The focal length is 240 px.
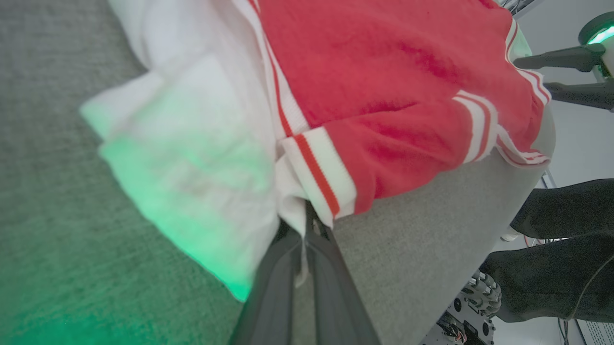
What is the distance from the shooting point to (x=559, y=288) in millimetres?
453

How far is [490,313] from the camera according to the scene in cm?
43.7

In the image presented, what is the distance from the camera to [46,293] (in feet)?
0.18

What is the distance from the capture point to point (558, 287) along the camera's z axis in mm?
454

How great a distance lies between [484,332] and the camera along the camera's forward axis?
1.353 feet

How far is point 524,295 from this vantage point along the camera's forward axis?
48.1cm

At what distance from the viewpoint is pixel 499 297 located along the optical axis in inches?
17.80

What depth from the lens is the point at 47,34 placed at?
0.07 meters
